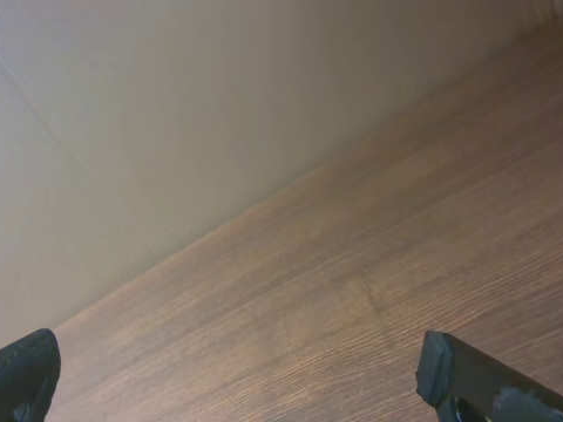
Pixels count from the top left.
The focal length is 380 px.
camera range to pixel 108,363: 18.8 inches.
camera range to pixel 542,190: 13.5 inches.
camera range to pixel 355,263: 15.3 inches.
